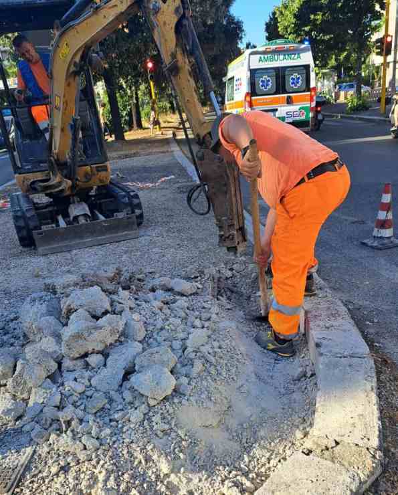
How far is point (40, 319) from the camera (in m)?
3.166
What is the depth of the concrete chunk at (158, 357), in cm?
259.4
